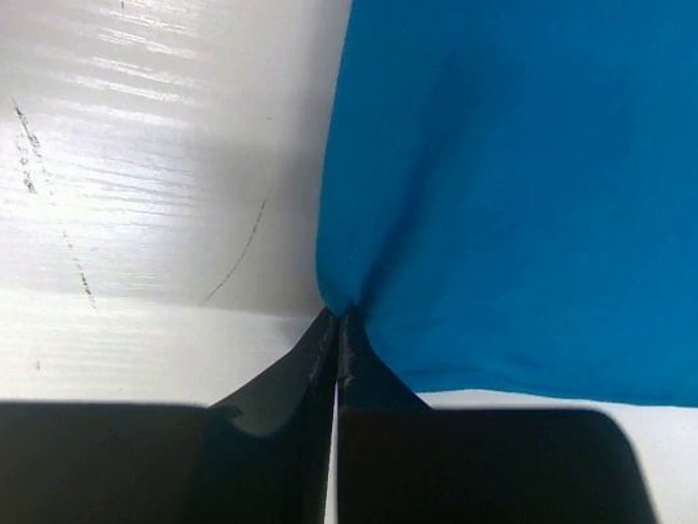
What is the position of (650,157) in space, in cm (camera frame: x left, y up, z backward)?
(-8.1, 2.8, -13.5)

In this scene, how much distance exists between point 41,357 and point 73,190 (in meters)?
0.056

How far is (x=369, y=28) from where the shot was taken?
0.358 ft

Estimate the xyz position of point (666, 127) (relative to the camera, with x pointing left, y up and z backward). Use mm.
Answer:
(-83, 35, -131)

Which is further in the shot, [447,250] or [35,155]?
[447,250]

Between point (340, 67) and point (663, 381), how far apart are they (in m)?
0.167

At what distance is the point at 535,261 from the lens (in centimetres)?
14.8

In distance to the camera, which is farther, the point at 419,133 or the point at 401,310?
the point at 401,310

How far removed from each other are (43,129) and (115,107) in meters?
0.017

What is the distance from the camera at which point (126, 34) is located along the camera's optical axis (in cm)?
10.5

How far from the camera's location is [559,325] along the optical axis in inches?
6.42

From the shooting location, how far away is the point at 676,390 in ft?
0.633

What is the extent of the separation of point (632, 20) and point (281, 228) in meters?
0.097

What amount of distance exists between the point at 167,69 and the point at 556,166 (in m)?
0.098

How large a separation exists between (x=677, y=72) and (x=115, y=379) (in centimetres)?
17.6

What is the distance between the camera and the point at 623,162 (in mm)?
134

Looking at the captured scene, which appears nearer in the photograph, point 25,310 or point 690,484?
point 25,310

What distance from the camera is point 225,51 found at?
0.109 metres

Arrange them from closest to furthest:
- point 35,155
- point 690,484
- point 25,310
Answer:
point 35,155 < point 25,310 < point 690,484

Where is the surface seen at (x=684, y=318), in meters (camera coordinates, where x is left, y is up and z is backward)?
(-0.114, -0.019, -0.171)

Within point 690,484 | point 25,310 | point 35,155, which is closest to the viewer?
point 35,155

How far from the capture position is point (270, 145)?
0.401 ft

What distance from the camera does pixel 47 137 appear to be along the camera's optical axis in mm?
114
